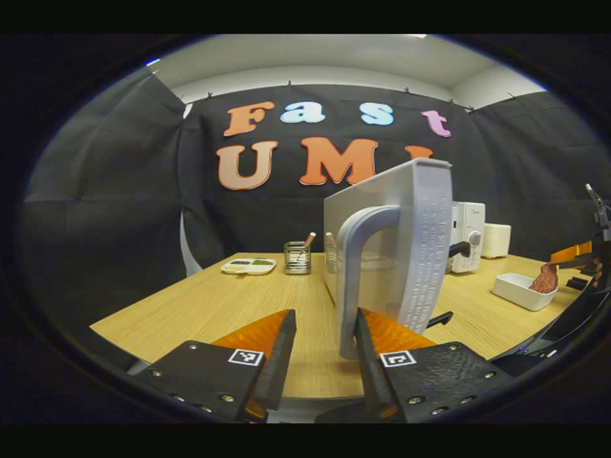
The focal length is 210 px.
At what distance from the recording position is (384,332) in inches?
3.87

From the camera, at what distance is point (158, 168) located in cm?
78.3

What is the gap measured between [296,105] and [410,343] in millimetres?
1192

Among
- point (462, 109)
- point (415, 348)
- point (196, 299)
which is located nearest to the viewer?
point (415, 348)

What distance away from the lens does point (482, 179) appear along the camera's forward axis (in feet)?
2.246

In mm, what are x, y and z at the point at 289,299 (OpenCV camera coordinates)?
(-34, 164, 396)

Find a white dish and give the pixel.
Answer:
[524,291]

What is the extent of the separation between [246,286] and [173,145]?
99.1cm

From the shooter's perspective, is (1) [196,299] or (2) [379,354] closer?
(2) [379,354]

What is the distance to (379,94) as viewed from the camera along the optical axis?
90.0 cm

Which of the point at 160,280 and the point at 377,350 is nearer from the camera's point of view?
the point at 377,350

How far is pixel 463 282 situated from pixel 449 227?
16.82 inches

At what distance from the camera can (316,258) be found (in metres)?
0.753

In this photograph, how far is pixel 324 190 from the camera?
91.8cm

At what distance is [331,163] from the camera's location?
0.909 m

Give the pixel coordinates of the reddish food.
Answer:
[545,278]

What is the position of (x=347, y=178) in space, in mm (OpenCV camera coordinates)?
(193, -267, 899)

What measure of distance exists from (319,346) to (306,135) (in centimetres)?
98.8

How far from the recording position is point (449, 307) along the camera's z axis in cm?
28.0

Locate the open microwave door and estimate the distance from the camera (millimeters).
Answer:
(414, 242), 110 millimeters
